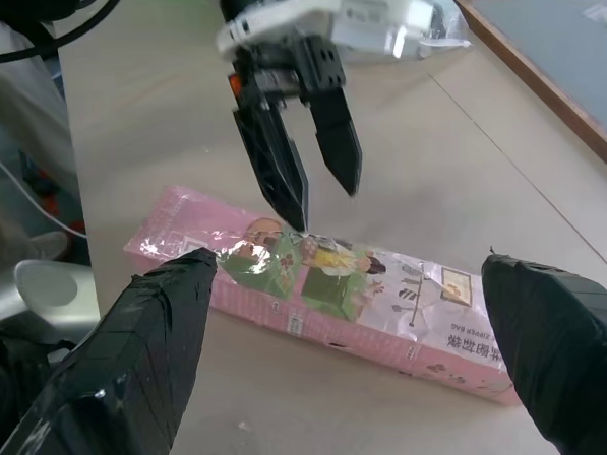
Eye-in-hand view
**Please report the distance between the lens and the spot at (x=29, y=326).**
0.398 m.

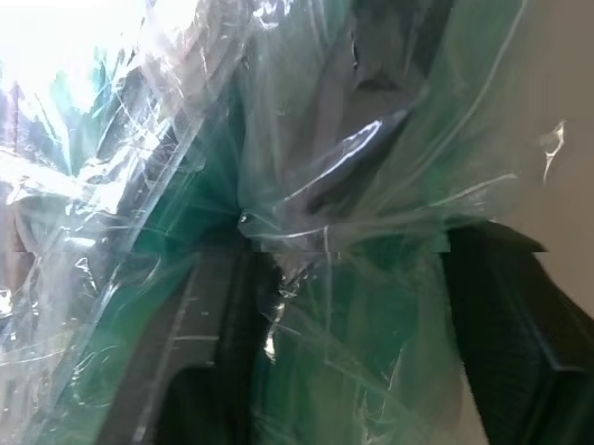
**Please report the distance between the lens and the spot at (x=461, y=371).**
0.092 m.

